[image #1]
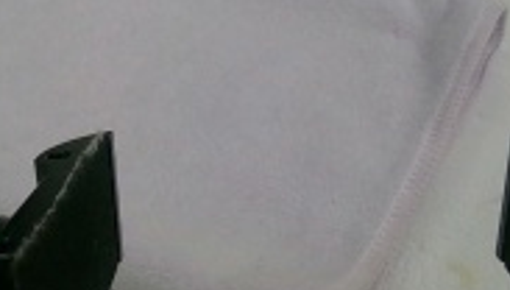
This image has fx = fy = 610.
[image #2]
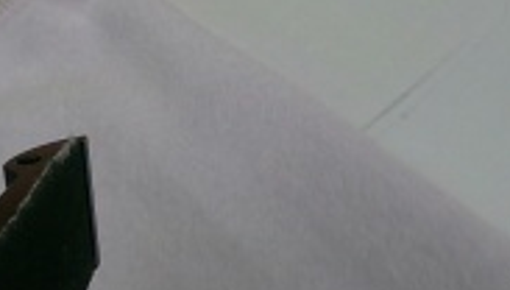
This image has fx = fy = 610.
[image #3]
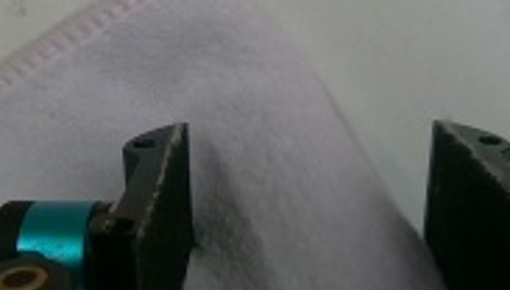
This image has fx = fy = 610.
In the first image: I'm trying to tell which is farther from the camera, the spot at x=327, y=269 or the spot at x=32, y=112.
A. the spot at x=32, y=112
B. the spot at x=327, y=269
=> A. the spot at x=32, y=112
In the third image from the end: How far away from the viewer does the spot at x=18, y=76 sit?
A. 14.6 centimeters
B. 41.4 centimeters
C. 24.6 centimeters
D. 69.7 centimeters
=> C. 24.6 centimeters
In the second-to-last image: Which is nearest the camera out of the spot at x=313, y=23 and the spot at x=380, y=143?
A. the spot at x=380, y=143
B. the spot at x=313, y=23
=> A. the spot at x=380, y=143
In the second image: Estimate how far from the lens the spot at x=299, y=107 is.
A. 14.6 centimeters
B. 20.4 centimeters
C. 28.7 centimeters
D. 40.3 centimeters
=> B. 20.4 centimeters
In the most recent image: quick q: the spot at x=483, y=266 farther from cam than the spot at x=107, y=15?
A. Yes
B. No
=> B. No
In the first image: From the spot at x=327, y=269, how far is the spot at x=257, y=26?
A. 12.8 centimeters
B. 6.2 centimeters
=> A. 12.8 centimeters
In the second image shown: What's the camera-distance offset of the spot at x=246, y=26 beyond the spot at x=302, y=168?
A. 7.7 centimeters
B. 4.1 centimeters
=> B. 4.1 centimeters
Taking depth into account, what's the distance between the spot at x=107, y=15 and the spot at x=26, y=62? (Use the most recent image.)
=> 1.7 centimeters
